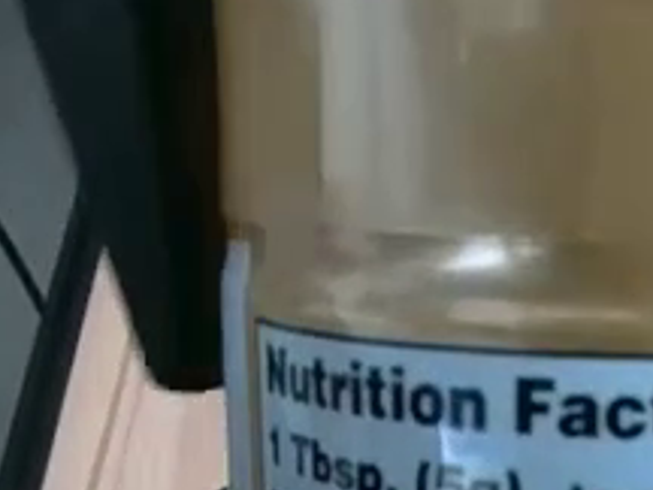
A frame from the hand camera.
Operator: Check whether the distance from the camera to the spot at pixel (458, 415) is below 4.2 cm.
Robot: No.
Operator: So how far away from us is the spot at pixel (125, 258) in this picture?
Robot: 8.5 cm.
Operator: I want to know how far the spot at pixel (185, 52) is from the spot at pixel (28, 431).
Robot: 37.0 cm.
